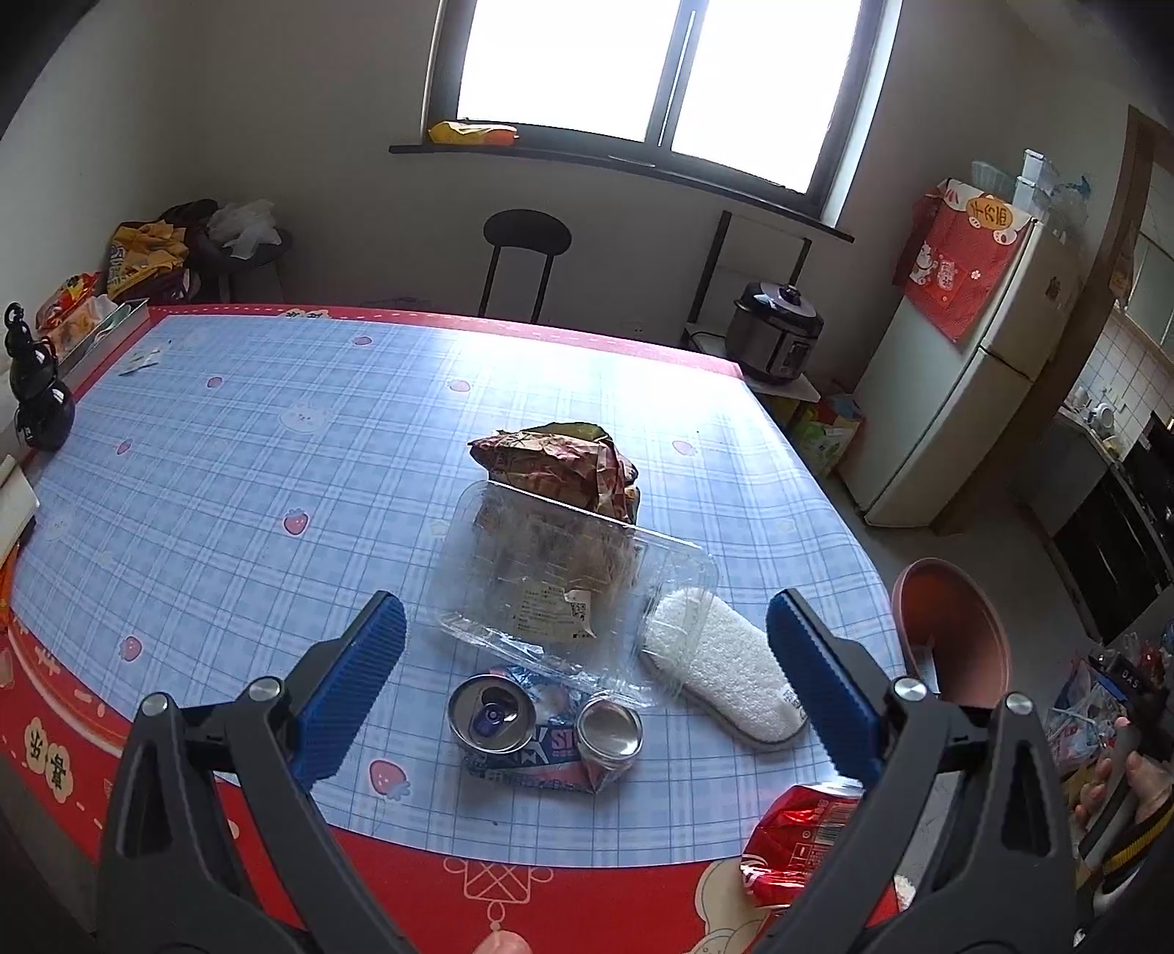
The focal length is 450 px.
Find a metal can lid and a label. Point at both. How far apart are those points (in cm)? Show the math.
Metal can lid: pixel (491, 710), depth ≈ 24.3 cm
Label: pixel (548, 614), depth ≈ 29.7 cm
Difference in the image plane ≈ 5.7 cm
Depth difference = 29.7 - 24.3 = 5.4 cm
Distance = √(difference in the image plane² + depth difference²) = √(5.7² + 5.4²) = 7.9 cm
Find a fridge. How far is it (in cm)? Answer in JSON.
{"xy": [935, 402], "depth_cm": 121.2}
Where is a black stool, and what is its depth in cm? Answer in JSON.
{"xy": [532, 230], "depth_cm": 107.2}
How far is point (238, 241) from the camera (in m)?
0.813
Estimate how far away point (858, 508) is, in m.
1.613
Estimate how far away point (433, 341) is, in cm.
57.7
